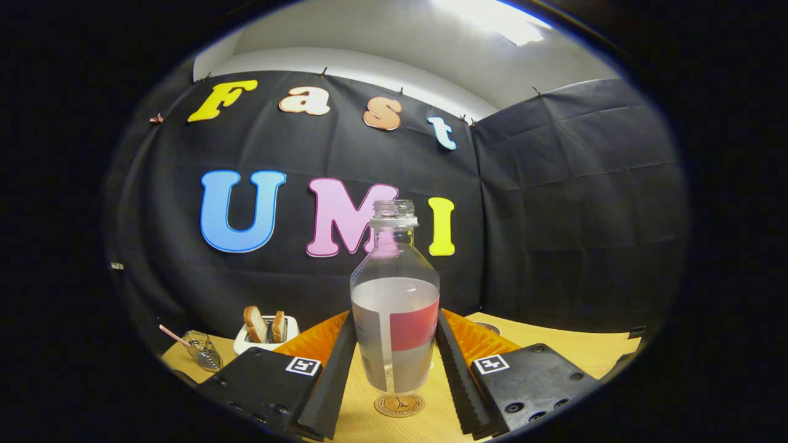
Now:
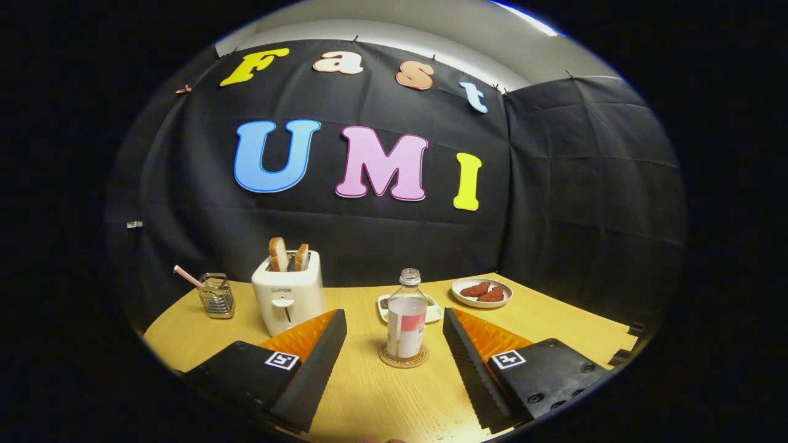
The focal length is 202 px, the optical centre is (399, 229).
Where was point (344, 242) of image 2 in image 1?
[320, 302]
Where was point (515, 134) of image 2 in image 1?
[485, 168]
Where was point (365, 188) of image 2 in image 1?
[337, 246]
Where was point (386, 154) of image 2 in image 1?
[356, 207]
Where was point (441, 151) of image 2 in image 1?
[412, 198]
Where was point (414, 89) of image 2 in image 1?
[381, 130]
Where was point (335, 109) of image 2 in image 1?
[301, 158]
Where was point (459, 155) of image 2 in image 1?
[431, 200]
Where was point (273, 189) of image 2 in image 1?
[242, 249]
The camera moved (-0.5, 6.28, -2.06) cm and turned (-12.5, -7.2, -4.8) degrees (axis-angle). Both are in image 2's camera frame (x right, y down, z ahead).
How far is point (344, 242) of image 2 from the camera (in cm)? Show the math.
Match in image 1: (320, 302)
Lens distortion: too large to triangulate
Depth ≈ 64.9 cm
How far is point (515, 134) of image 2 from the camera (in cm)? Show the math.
Match in image 1: (485, 168)
Lens distortion: too large to triangulate
Depth ≈ 97.2 cm
